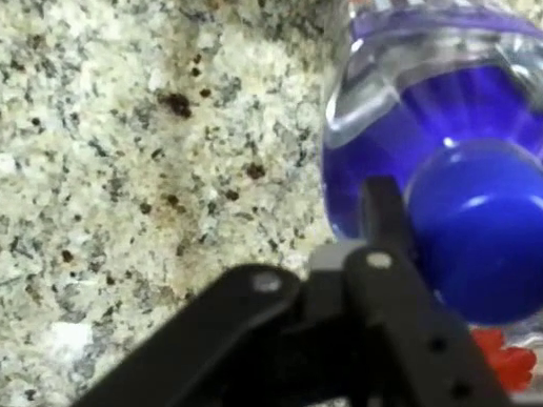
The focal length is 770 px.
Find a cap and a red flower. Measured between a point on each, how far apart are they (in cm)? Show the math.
Cap: at (494, 228), depth ≈ 13.5 cm
Red flower: at (513, 360), depth ≈ 30.7 cm
Offset across the image ≈ 8.1 cm
Depth offset = 30.7 - 13.5 = 17.2 cm
Distance = √(offset across the image² + depth offset²) = √(8.1² + 17.2²) = 19.0 cm
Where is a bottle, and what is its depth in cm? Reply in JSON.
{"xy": [456, 115], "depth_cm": 16.5}
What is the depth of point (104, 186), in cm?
32.4
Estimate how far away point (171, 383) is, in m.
0.096
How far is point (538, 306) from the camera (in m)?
0.143
